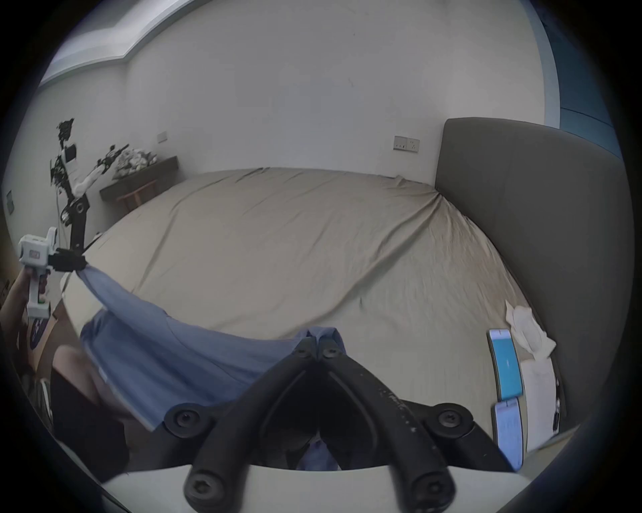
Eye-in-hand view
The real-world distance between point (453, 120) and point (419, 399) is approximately 1.308 m.
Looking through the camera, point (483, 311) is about 0.330 m away.
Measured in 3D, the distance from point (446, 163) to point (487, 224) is 0.583 m.
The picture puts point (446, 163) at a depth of 0.916 m.
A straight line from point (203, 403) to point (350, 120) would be 1.435 m long.
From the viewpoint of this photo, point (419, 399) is 0.213 m away.
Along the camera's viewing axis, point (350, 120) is 1.030 m out.
